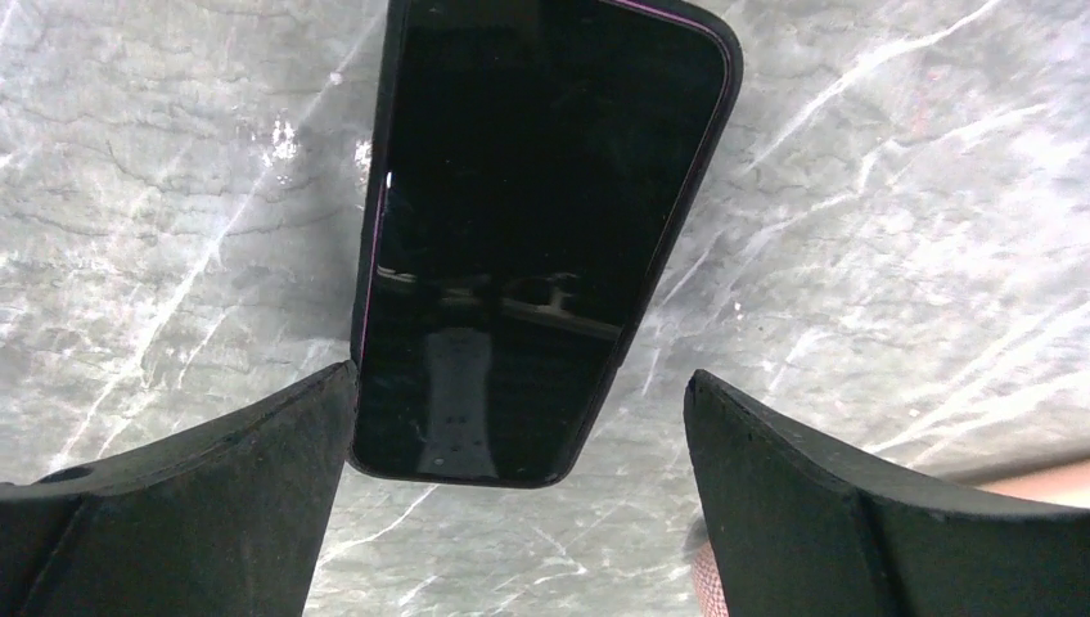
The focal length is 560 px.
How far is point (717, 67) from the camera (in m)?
0.124
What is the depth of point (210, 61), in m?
0.115
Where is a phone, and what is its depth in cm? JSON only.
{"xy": [558, 102], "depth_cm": 12.3}
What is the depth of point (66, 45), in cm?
11.1
